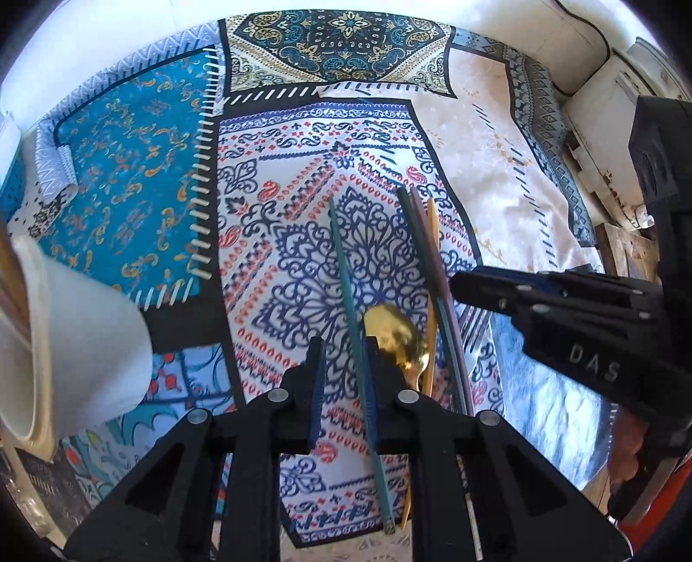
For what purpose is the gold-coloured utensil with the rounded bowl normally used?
Eating or stirring food
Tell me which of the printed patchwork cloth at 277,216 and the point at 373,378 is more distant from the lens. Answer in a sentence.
Between the printed patchwork cloth at 277,216 and the point at 373,378, the object deeper in the scene is the printed patchwork cloth at 277,216.
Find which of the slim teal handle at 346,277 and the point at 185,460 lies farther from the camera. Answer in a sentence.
Measured from the camera, the farther of the slim teal handle at 346,277 and the point at 185,460 is the slim teal handle at 346,277.
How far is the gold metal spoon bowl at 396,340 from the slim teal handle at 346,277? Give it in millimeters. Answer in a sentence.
The real-world distance between the gold metal spoon bowl at 396,340 and the slim teal handle at 346,277 is approximately 47 millimeters.
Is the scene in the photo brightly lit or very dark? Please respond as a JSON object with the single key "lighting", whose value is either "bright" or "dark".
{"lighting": "bright"}
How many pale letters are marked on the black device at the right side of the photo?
Three letters
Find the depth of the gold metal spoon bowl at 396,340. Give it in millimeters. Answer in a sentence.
The photo places the gold metal spoon bowl at 396,340 at a depth of 151 millimeters.
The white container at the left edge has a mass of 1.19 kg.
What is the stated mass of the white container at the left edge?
1.19 kg
